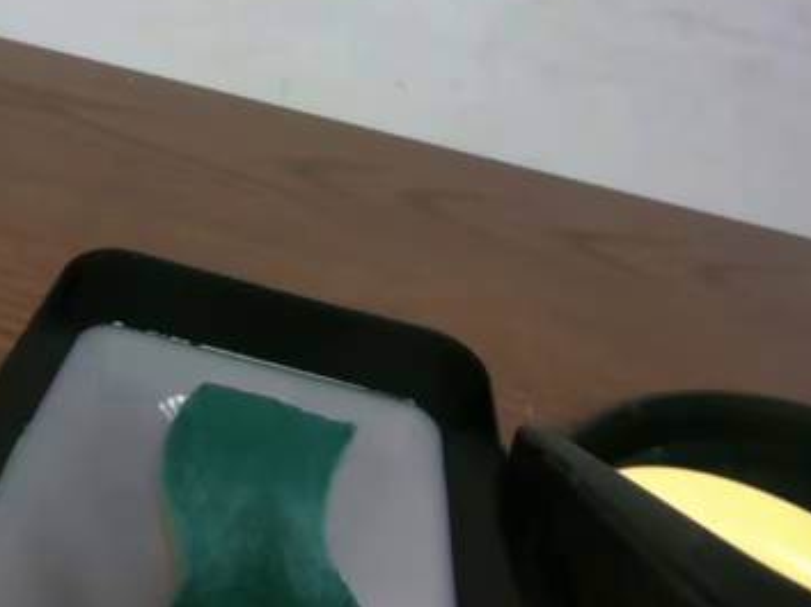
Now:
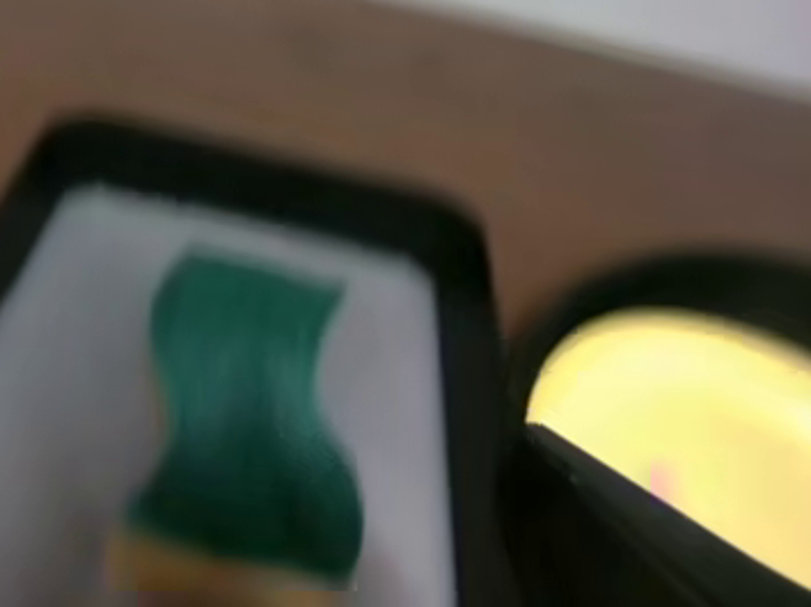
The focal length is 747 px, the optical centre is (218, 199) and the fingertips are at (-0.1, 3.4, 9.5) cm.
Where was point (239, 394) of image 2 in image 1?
[250, 529]
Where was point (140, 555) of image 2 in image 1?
out of view
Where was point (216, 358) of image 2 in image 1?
[227, 490]
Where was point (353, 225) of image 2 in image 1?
[360, 366]
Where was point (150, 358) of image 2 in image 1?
[161, 492]
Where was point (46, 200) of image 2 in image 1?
[68, 331]
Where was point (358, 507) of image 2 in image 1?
out of view
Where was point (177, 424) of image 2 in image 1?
[187, 559]
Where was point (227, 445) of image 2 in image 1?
[238, 583]
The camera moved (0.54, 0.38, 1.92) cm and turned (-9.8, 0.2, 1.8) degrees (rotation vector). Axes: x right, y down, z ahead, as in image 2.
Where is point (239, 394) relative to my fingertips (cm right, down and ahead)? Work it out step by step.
Same point in image 1: (250, 529)
Lens distortion: small
Corrected for the turn = (250, 529) rotated by (9.8, -0.2, -1.8) degrees = (253, 385)
Shift in x = 253 - 239 = 14 px
Pixels from centre = 253 - 218 = 35 px
Depth = (focal length * move right - pixels from centre * move ahead) / shift = (747 * 0.54 - 35 * 1.92) / 14 = (403.38 - 67.2) / 14 = 336.18 / 14 = 24.0 cm
Right of the camera = (x - centre x) * depth / focal length = (239 - 218) * 24.0 / 747 = 0.7 cm
Down from the camera = (y - centre y) * depth / focal length = (394 - 199) * 24.0 / 747 = 6.3 cm
Offset = (right, down, depth) - fingertips = (0.7, 6.3, 24.0) - (-0.1, 3.4, 9.5) = (0.8, 2.9, 14.5) cm
Between the fingers? no
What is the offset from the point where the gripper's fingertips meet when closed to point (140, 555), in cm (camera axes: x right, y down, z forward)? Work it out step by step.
Same point in image 1: out of view, so can't triangulate
Depth ~ 20.5 cm
Right of the camera = (x - centre x) * depth / focal length = (140 - 218) * 20.5 / 747 = -2.1 cm
Down from the camera = (y - centre y) * depth / focal length = (555 - 199) * 20.5 / 747 = 9.8 cm
Offset = (right, down, depth) - fingertips = (-2.1, 9.8, 20.5) - (-0.1, 3.4, 9.5) = (-2.0, 6.4, 11.0) cm
Between the fingers? no
